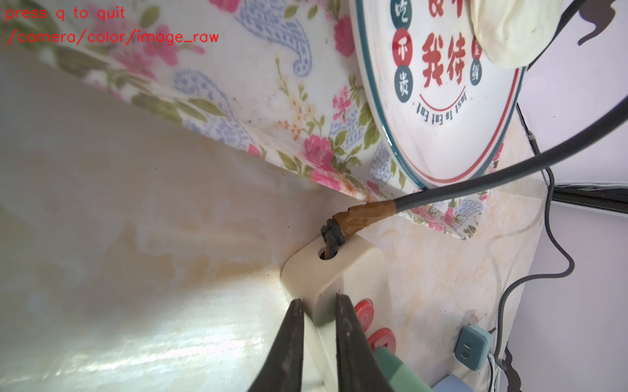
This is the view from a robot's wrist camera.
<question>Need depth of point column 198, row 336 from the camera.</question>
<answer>9.0 centimetres.</answer>
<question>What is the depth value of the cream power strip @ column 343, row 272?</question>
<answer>9.4 centimetres.</answer>
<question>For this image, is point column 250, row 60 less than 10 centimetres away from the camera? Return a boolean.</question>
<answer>True</answer>
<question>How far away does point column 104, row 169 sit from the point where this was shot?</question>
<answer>6.5 centimetres.</answer>
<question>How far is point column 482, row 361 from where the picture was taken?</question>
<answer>28.0 centimetres.</answer>
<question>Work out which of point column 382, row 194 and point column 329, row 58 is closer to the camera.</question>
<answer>Point column 329, row 58.</answer>
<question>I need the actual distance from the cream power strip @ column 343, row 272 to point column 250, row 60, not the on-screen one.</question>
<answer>8.6 centimetres.</answer>
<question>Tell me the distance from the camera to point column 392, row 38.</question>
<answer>11.0 centimetres.</answer>
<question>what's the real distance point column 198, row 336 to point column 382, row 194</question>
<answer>11.5 centimetres.</answer>
